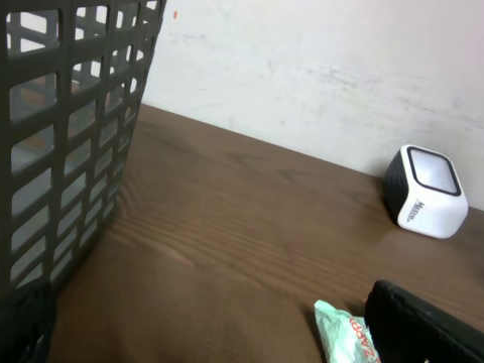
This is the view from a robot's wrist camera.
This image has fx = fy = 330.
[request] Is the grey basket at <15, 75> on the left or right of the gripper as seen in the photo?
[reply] The grey basket at <15, 75>? left.
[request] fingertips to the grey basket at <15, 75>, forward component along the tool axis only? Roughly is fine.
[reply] Roughly 4 centimeters ahead of the tips.
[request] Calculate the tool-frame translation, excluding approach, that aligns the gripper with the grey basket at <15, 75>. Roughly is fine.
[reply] The gripper should go 6 centimeters to the left and 6 centimeters up.
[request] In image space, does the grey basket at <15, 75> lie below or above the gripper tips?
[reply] In the image, the grey basket at <15, 75> is above the gripper tips.
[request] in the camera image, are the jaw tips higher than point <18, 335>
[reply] Yes.
